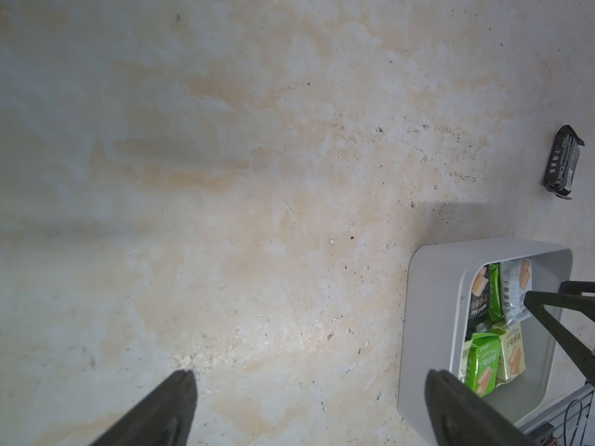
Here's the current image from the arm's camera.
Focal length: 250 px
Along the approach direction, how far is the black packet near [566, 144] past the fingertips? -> 10.3 in
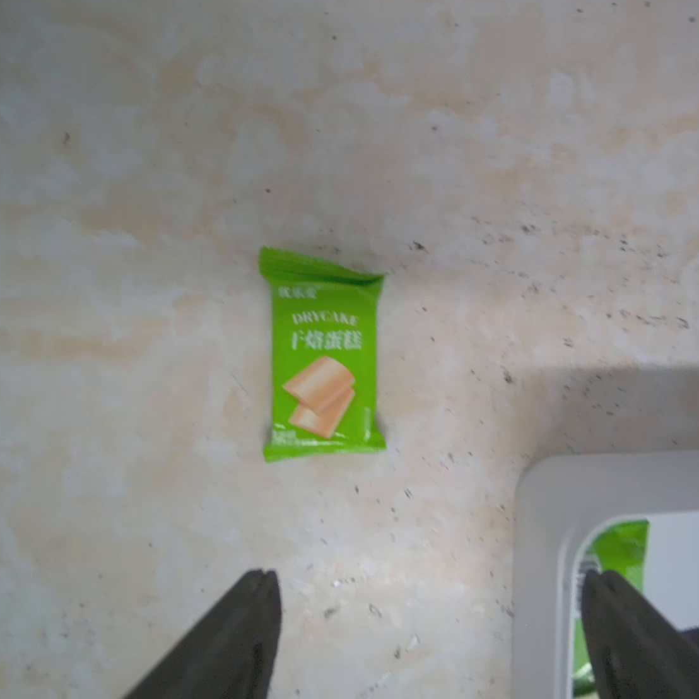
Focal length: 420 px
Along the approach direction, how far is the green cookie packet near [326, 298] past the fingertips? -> 4.0 in
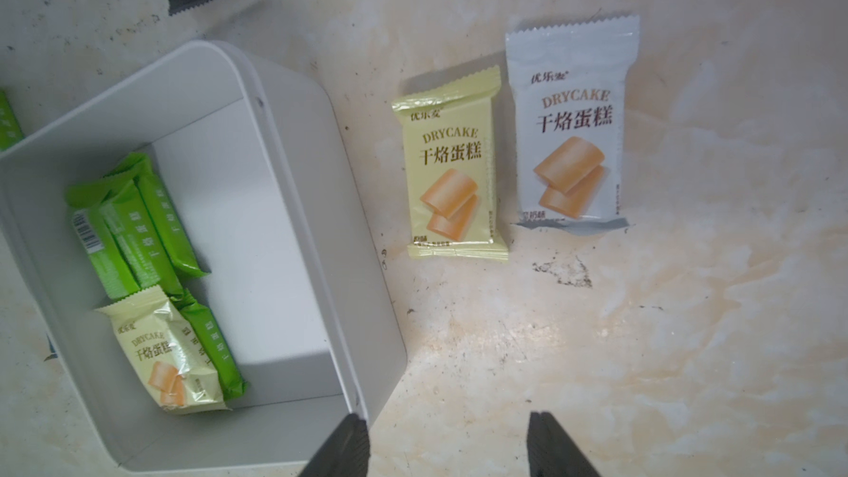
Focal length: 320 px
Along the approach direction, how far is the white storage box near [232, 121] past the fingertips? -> 5.4 in
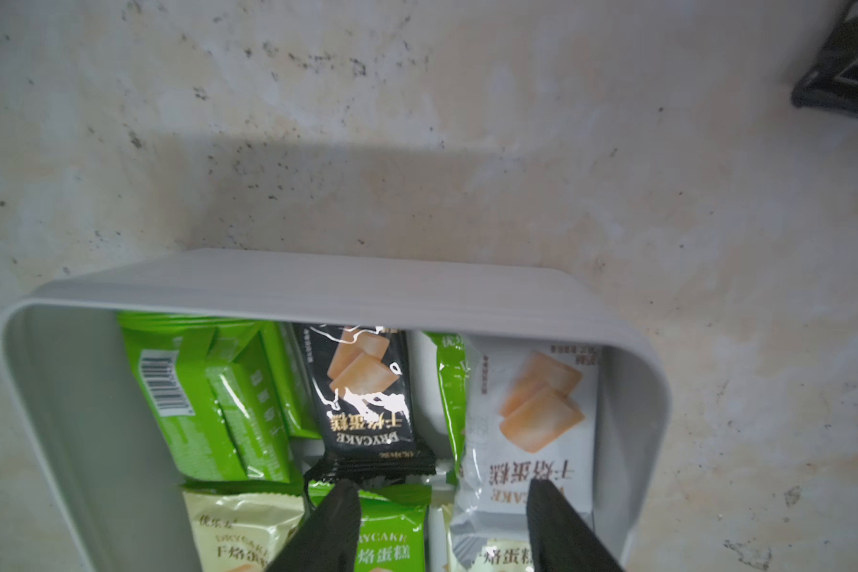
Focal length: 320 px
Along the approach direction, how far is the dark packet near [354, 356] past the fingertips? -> 1.6 in
